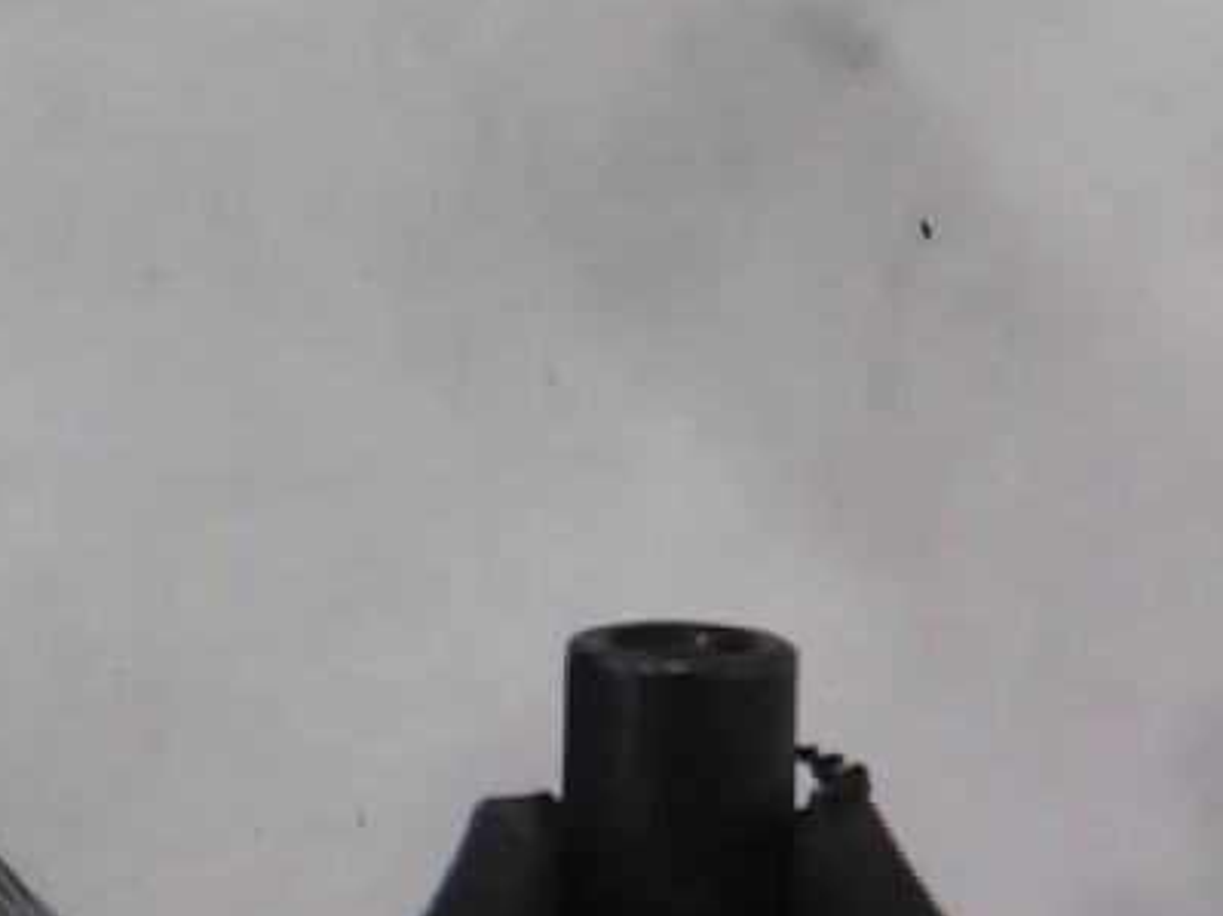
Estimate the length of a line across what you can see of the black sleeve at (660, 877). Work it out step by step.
Physical span ≈ 1.5 cm
Edges: (569, 875), (787, 880)
Span in pixels = √((787 - 569)² + (880 - 875)²) = 218 px
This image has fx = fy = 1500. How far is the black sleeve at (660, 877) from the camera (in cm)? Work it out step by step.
Distance from the camera = focal length × physical span / span in pixels = 1500 × 1.5 / 218 = 10.3 cm
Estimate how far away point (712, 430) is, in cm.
35.3
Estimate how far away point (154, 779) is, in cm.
34.6
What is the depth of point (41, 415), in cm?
36.2
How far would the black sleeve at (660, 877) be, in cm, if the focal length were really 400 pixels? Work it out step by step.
Distance from the camera = focal length × physical span / span in pixels = 400 × 1.5 / 218 = 2.8 cm
